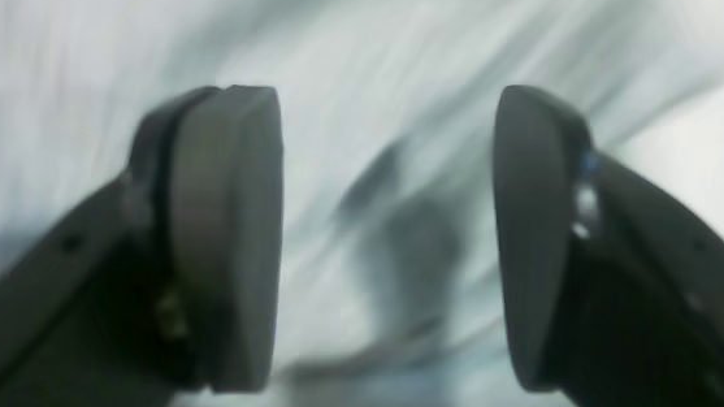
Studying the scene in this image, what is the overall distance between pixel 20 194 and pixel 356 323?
6.9cm

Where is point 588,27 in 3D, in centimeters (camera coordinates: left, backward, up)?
(-5.2, -15.9, 4.0)

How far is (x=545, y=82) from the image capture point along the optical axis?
157mm

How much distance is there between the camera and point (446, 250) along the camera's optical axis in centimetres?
15.6

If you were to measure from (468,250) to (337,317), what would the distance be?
0.032 meters

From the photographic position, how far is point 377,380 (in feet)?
0.513

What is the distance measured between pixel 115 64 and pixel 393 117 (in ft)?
0.179

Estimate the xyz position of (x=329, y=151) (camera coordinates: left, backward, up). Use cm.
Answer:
(0.6, -14.8, 1.1)

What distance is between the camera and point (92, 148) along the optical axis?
5.39 inches

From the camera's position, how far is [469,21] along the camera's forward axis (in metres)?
0.152

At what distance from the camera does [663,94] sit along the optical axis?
166 mm

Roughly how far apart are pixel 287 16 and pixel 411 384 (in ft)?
0.272

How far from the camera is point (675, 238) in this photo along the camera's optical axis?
7.4 centimetres

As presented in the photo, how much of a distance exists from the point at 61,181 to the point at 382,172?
0.201 ft

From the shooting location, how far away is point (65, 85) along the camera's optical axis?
13.4 cm

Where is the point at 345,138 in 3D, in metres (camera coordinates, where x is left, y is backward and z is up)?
(0.003, -0.148, 0.014)

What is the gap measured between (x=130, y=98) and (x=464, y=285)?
0.079 metres

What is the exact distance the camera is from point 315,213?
148 mm
